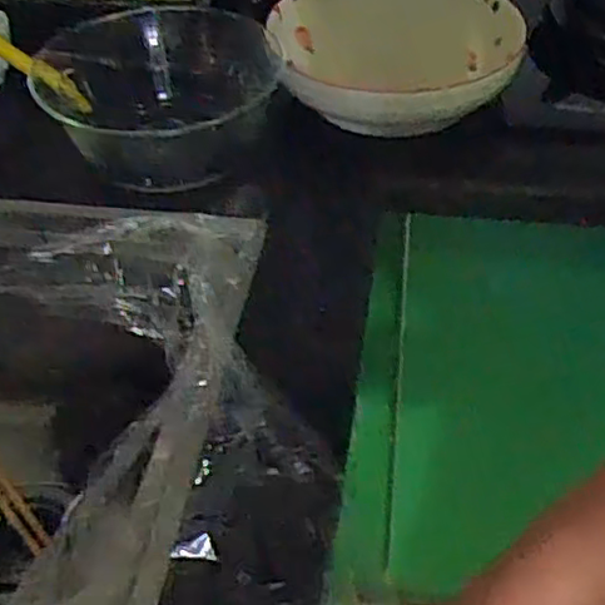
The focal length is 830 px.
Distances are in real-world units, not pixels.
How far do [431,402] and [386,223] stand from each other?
0.249 meters

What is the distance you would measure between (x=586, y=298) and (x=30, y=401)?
51.9 cm

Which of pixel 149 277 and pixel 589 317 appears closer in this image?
pixel 149 277

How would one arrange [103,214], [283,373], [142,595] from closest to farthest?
[142,595], [103,214], [283,373]

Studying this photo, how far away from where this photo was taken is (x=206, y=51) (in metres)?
0.771

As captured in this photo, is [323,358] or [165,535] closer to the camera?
[165,535]

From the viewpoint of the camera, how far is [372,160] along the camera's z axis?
72.5 centimetres

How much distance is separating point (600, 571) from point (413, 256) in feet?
1.492

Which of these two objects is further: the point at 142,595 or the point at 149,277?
the point at 149,277

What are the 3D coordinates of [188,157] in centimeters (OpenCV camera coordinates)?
(-9.1, -11.7, 67.2)

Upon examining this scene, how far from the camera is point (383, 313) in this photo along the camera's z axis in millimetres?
786

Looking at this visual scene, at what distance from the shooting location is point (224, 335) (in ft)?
1.813

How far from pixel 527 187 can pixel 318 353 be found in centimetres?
24.6

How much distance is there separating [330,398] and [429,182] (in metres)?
0.236

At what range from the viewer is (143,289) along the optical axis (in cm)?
57.5

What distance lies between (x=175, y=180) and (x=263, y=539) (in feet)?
1.086

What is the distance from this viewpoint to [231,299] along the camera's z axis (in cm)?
57.5

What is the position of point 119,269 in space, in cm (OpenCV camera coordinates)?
(-12.6, -2.2, 57.8)

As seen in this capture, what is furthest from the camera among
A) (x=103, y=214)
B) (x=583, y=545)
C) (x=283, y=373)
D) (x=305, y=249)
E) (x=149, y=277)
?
(x=283, y=373)

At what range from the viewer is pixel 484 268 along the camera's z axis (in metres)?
0.746

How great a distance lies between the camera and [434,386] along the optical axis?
0.864 meters

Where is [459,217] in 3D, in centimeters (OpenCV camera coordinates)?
(13.5, -7.3, 70.9)

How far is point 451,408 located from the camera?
34.81 inches
